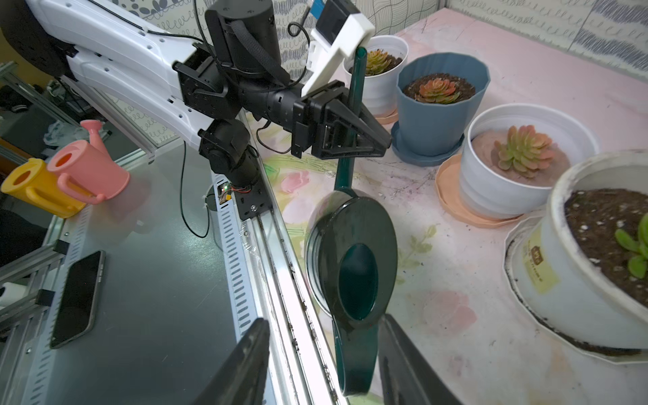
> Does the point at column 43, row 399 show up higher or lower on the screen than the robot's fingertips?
lower
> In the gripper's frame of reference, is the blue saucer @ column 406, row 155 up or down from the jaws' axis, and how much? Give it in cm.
down: 4.2 centimeters
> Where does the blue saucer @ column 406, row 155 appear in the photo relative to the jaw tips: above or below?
above
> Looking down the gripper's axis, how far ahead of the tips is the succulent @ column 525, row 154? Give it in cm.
20.9 centimeters
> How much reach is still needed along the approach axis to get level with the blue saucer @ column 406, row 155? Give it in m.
0.374 meters
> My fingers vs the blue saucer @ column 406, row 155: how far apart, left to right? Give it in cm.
right: 16.4 centimeters
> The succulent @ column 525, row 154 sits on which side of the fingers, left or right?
right
